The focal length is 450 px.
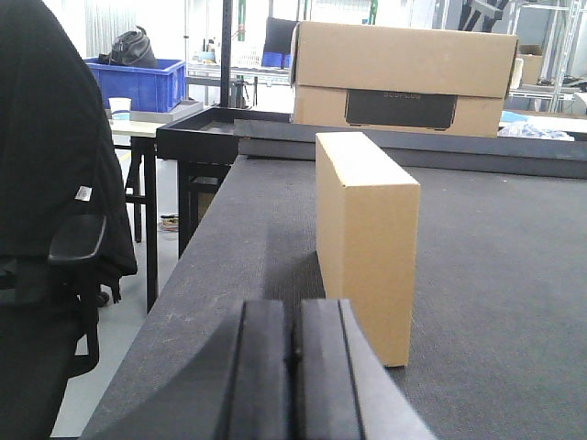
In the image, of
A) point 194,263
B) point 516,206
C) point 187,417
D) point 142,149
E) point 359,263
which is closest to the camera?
point 187,417

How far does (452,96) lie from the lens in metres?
0.992

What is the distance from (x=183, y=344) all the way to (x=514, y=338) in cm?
28.9

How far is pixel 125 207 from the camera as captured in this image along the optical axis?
3.555 feet

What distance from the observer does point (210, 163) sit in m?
1.521

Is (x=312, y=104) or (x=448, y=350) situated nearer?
(x=448, y=350)

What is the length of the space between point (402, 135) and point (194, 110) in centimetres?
108.1

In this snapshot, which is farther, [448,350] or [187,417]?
[448,350]

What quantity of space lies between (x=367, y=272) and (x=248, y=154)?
0.722 metres

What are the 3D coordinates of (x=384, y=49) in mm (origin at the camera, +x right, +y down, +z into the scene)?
(207, -316, 947)

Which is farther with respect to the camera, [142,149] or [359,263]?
[142,149]

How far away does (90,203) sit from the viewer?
98.7 centimetres

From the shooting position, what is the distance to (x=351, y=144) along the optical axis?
0.448 meters

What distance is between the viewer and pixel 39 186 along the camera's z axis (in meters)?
0.940

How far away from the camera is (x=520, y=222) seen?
0.705 meters

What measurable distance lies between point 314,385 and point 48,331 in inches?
40.01

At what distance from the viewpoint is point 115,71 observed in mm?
1550

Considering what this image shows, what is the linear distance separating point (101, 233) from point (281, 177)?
35.4 cm

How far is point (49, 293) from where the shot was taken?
982 millimetres

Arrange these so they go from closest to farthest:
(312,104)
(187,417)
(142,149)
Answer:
(187,417)
(312,104)
(142,149)

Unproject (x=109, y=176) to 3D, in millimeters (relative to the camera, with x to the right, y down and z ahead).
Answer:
(-406, -54, 1032)

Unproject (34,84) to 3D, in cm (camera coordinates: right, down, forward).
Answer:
(-51.5, -23.6, 92.0)

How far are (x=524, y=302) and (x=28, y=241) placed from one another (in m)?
0.920
